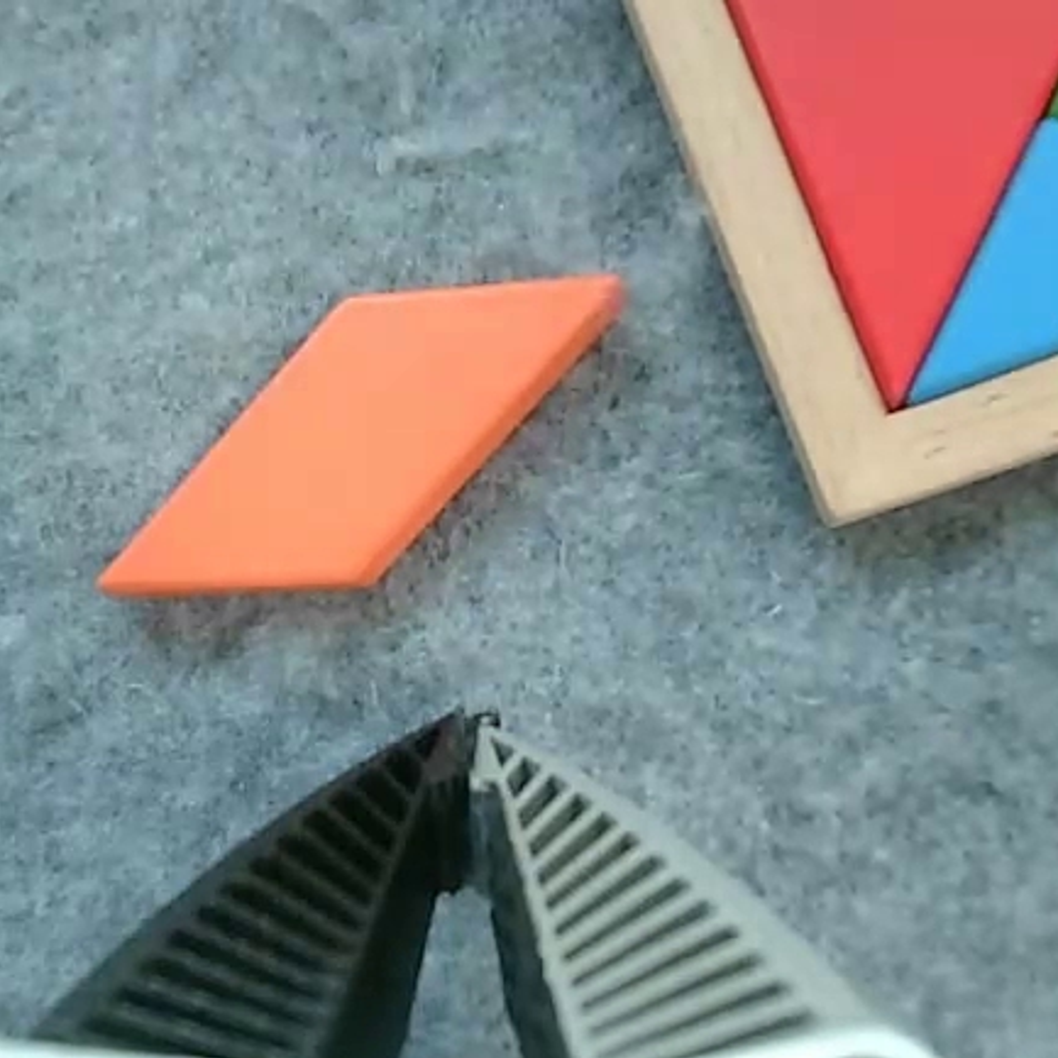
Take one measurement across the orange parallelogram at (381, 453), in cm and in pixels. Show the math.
Physical size ≈ 2.6 cm
Edges: (284, 364), (441, 508)
Size in pixels = sqrt((441 - 284)^2 + (508 - 364)^2) = 213 px
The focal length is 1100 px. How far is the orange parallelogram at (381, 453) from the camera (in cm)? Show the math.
Distance = focal length * physical size / size in pixels = 1100 * 2.6 / 213 = 13.4 cm
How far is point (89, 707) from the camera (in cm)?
14.5
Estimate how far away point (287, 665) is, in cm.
14.0
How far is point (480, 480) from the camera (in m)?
0.137
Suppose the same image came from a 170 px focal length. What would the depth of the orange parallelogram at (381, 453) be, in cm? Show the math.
Distance = focal length * physical size / size in pixels = 170 * 2.6 / 213 = 2.1 cm
